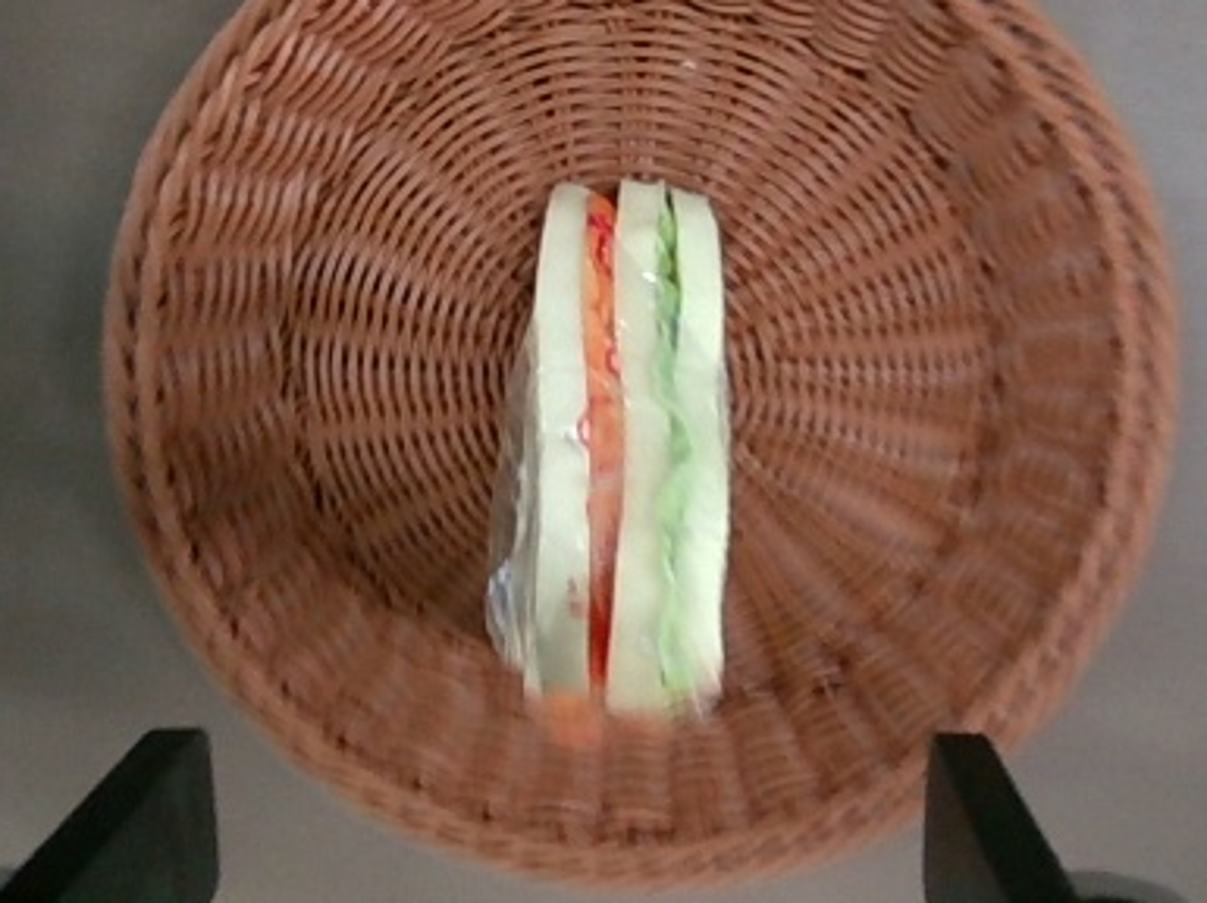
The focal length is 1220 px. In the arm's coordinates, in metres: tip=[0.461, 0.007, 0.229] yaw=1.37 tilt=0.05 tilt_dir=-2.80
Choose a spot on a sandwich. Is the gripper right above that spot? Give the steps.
Sandwich: pixel (625, 446)
Spot straight below the gripper: (630, 508)
Offset right in the picture ≈ -0.002 m
Offset up in the picture ≈ 0.014 m
Picture right, in the arm's axes = (cos(yaw), sin(yaw)) = (cos(1.37), sin(1.37)) = (0.199, 0.980)
Picture up, in the arm's axes = (-sin(yaw), cos(yaw)) = (-0.980, 0.199)
Move = offset right · picture right + offset up · picture up = -0.002 · (0.199, 0.980) + 0.014 · (-0.980, 0.199) = (-0.014, 0.001) m
Target = tip + move = (0.461, 0.007) + (-0.014, 0.001) = (0.447, 0.008) m
Length of the move = √((-0.014)² + 0.001²) = 0.014 m
Lined up (within 0.02 m)? 0.014 < 0.02, so yes
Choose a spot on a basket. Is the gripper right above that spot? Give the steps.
Basket: pixel (286, 221)
Spot straight below the gripper: (630, 508)
Offset right in the picture ≈ -0.107 m
Offset up in the picture ≈ 0.070 m
Picture right, in the arm's axes = (cos(yaw), sin(yaw)) = (cos(1.37), sin(1.37)) = (0.199, 0.980)
Picture up, in the arm's axes = (-sin(yaw), cos(yaw)) = (-0.980, 0.199)
Move = offset right · picture right + offset up · picture up = -0.107 · (0.199, 0.980) + 0.070 · (-0.980, 0.199) = (-0.090, -0.091) m
Target = tip + move = (0.461, 0.007) + (-0.090, -0.091) = (0.371, -0.084) m
Length of the move = √((-0.090)² + (-0.091)²) = 0.128 m
Lined up (within 0.02 m)? 0.128 ≥ 0.02, so no
